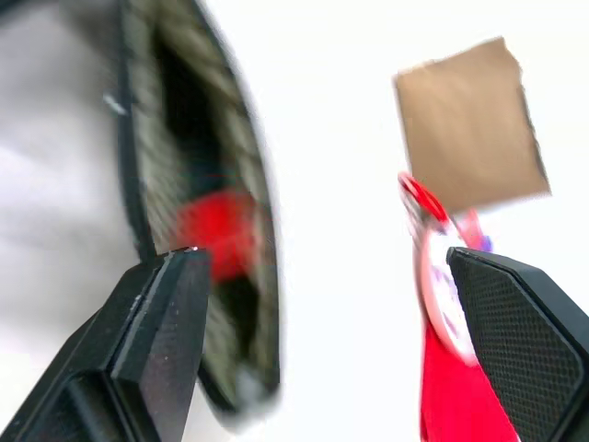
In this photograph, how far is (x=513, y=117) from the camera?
0.456 metres

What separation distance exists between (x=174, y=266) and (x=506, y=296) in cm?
6.9

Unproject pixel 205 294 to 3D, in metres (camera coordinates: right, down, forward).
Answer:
(-0.022, 0.019, 0.094)

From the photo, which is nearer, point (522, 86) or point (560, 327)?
point (560, 327)

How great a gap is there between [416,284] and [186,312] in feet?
1.385

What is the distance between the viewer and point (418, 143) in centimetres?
52.4

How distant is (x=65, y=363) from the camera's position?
0.184ft

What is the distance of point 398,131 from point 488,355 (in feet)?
1.620

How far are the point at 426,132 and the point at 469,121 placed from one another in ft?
0.188

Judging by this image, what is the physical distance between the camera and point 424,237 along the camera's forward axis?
0.479m

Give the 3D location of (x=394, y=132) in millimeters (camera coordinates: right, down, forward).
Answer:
(149, -126, 516)

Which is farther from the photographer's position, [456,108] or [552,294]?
[456,108]

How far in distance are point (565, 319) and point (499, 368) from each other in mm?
22

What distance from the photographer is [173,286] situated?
0.070m

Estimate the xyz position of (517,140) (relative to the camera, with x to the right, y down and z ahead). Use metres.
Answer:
(0.287, -0.101, 0.452)

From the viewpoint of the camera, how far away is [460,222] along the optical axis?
517mm

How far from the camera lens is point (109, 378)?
0.054 m

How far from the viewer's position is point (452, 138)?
0.497 metres

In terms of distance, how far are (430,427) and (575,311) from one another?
39.1 centimetres

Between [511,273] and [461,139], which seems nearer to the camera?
[511,273]

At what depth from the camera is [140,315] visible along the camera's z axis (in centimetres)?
6.3
